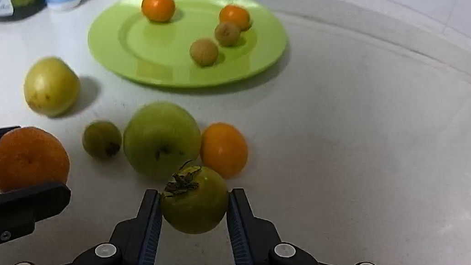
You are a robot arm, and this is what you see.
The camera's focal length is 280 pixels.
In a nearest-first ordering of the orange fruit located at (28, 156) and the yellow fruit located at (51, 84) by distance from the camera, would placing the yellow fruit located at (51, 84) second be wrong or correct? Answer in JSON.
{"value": "correct"}
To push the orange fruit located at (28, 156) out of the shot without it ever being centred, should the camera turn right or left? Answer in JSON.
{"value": "right"}
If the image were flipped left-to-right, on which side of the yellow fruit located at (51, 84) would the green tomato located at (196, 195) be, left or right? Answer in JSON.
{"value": "left"}
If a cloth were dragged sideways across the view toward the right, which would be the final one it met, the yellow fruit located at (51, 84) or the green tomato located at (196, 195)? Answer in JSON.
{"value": "the green tomato"}
